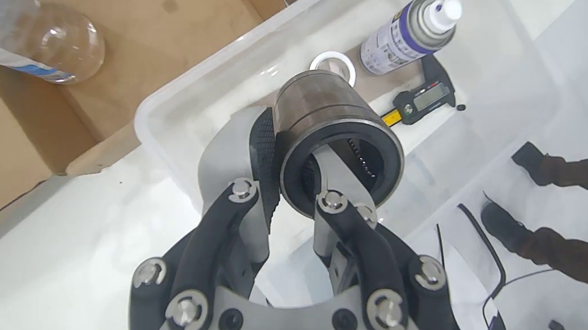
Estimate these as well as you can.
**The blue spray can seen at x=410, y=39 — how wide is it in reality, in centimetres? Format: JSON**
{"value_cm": 4.1}

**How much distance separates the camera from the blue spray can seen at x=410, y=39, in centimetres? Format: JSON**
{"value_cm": 20.6}

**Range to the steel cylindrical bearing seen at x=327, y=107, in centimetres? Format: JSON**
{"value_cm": 11.7}

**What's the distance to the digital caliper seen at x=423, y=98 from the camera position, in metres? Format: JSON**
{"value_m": 0.289}

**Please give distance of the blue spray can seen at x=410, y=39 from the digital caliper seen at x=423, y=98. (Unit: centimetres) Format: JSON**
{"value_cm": 10.5}

